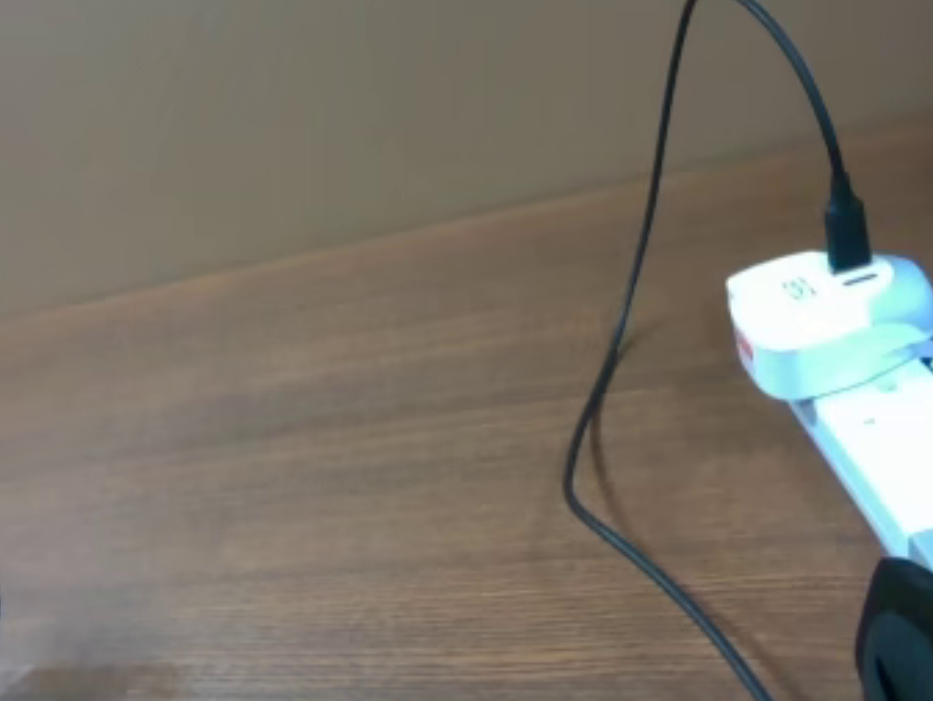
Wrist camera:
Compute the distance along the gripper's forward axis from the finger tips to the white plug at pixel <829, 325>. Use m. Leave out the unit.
0.209
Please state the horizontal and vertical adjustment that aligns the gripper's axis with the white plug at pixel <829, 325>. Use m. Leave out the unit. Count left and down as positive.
[-0.140, 0.079]
